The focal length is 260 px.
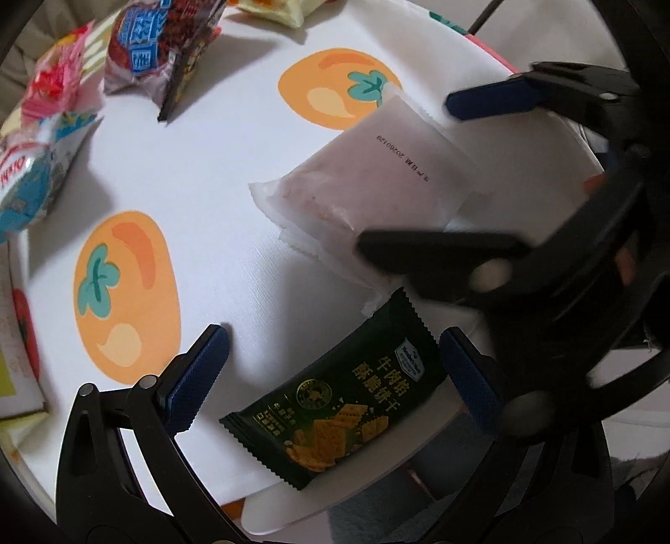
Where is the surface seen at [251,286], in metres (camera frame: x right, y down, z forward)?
(-0.038, 0.013, 0.113)

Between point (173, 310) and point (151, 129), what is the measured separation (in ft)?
0.384

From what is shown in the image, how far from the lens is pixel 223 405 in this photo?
0.100 m

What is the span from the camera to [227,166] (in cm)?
12.1

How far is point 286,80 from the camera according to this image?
136 millimetres

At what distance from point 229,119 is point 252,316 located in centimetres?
11.2

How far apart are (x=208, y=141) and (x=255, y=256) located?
7.4 cm

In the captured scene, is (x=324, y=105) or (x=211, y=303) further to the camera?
(x=324, y=105)

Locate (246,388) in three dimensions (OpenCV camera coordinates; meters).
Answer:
(-0.041, 0.060, 0.104)

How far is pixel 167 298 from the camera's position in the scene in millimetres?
106

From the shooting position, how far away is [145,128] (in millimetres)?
119

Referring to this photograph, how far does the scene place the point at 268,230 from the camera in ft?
0.388

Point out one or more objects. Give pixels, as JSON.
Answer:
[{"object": "dark green cracker packet", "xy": [335, 405]}]

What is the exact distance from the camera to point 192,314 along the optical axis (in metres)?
0.107

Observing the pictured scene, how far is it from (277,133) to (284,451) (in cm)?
15.6

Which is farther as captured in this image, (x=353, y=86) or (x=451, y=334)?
(x=353, y=86)

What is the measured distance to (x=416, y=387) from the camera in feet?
0.327
